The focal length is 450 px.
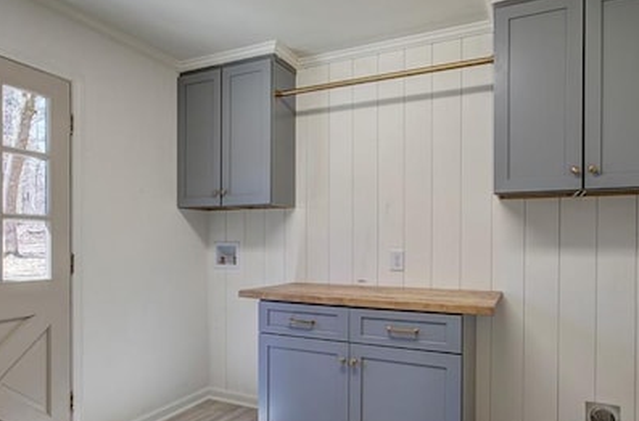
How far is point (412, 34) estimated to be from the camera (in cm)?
279

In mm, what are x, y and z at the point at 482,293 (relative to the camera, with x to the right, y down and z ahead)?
(892, 462, 2429)

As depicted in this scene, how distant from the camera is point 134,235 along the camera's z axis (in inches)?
111

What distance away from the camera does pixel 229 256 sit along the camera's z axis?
131 inches

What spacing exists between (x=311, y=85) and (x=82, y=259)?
179 centimetres

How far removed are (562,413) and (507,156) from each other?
4.58 ft

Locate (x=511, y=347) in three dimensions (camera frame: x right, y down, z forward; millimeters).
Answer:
(1066, 772, 2440)

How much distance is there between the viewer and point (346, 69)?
3.03 metres

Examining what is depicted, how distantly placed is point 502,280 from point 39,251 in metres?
2.47

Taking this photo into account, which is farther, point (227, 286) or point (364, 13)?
point (227, 286)

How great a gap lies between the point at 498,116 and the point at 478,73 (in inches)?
19.0

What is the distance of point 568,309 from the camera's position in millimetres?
2322

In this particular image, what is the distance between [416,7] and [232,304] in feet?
7.49

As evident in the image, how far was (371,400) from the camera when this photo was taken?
2145 millimetres

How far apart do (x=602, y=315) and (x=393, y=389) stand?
3.75 ft

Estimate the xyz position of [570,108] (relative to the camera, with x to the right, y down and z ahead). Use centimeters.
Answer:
(116, -46, 211)

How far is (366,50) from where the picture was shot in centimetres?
296

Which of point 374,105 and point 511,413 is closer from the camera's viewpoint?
point 511,413

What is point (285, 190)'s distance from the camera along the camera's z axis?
300 centimetres

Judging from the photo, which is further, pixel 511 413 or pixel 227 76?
pixel 227 76

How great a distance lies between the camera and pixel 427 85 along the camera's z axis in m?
2.75
